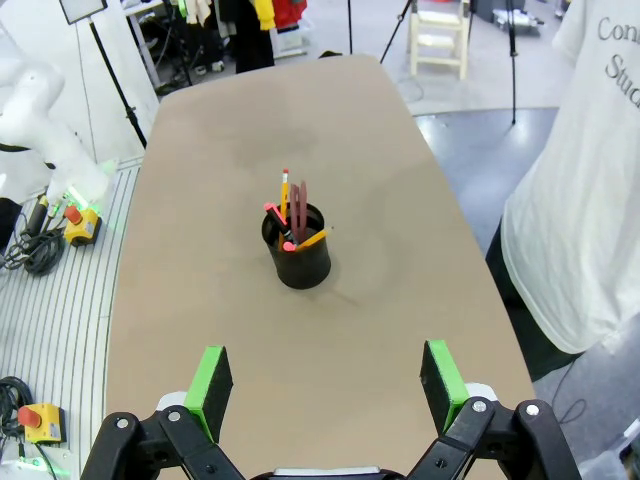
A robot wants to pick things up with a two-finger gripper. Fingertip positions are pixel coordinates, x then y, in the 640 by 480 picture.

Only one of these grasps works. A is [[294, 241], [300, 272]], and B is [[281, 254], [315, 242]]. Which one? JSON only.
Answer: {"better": "A", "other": "too_narrow"}

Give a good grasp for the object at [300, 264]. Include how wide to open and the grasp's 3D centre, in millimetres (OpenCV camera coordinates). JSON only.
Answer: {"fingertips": [[270, 261], [330, 237]], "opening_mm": 82, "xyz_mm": [-24, -1, 455]}

